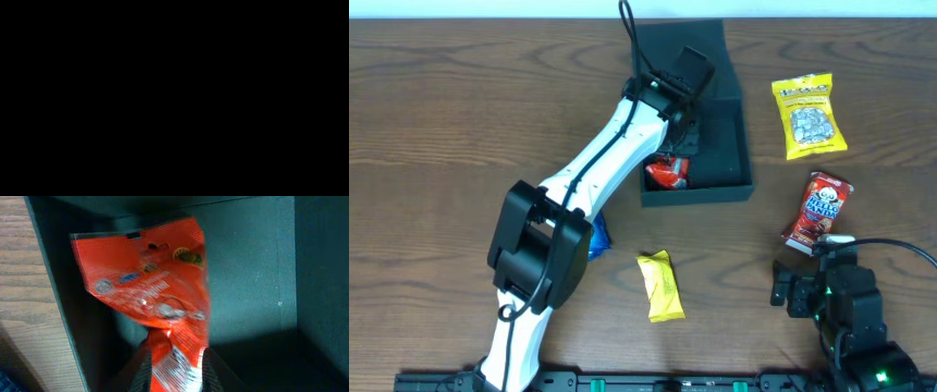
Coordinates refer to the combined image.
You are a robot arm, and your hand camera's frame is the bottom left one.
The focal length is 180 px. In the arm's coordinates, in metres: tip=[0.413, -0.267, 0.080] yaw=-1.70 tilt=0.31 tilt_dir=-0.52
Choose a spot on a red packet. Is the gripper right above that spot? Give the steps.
Red packet: pixel (148, 294)
Going straight down, the gripper lands at: (169, 335)
Error right in the image ≈ -0.014 m
Error up in the image ≈ 0.031 m
Image right, in the arm's axes = (cos(yaw), sin(yaw)) = (cos(-1.70), sin(-1.70)) = (-0.129, -0.992)
Image up, in the arm's axes = (-sin(yaw), cos(yaw)) = (0.992, -0.129)
Move = error right × image right + error up × image up = -0.014 × (-0.129, -0.992) + 0.031 × (0.992, -0.129) = (0.033, 0.010) m
Target = tip + move = (0.413, -0.267) + (0.033, 0.010) = (0.446, -0.257) m
Distance to move = √(0.033² + 0.010²) = 0.034 m
Lined up (within 0.02 m)? 0.034 ≥ 0.02, so no
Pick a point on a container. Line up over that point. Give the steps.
Container: pixel (256, 277)
Going straight down, the gripper lands at: (169, 335)
Error right in the image ≈ 0.092 m
Error up in the image ≈ 0.036 m
Image right, in the arm's axes = (cos(yaw), sin(yaw)) = (cos(-1.70), sin(-1.70)) = (-0.129, -0.992)
Image up, in the arm's axes = (-sin(yaw), cos(yaw)) = (0.992, -0.129)
Move = error right × image right + error up × image up = 0.092 × (-0.129, -0.992) + 0.036 × (0.992, -0.129) = (0.024, -0.096) m
Target = tip + move = (0.413, -0.267) + (0.024, -0.096) = (0.437, -0.363) m
Distance to move = √(0.024² + (-0.096)²) = 0.099 m
Already lined up (within 0.02 m)? 0.099 ≥ 0.02, so no
